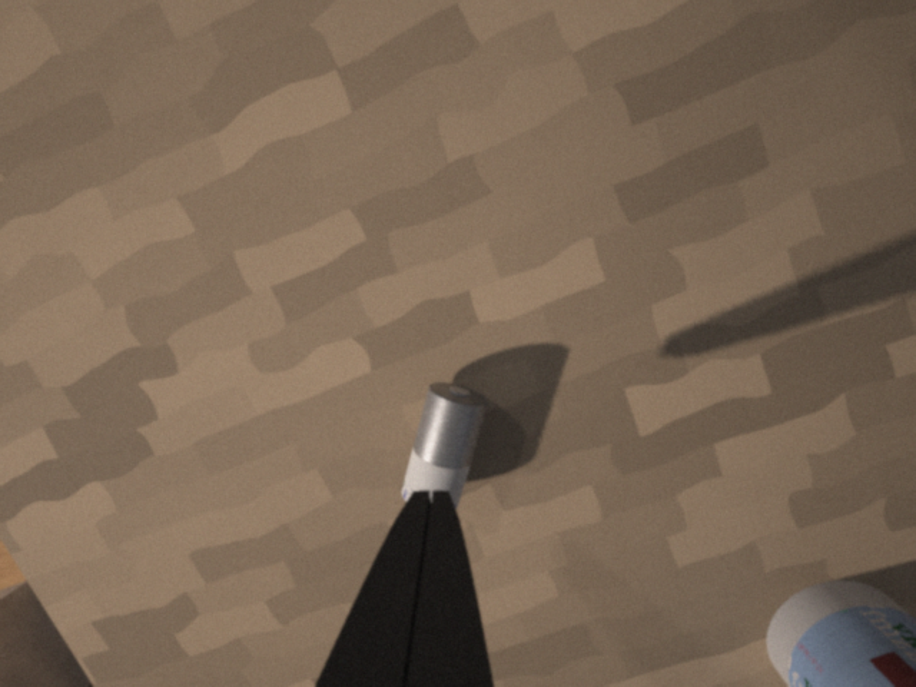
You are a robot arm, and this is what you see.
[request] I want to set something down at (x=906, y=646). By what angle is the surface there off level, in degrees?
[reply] 90
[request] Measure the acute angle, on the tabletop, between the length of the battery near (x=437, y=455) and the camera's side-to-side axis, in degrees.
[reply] 75
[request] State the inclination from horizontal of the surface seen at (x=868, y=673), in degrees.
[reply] 90
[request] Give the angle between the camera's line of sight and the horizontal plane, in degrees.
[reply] 79
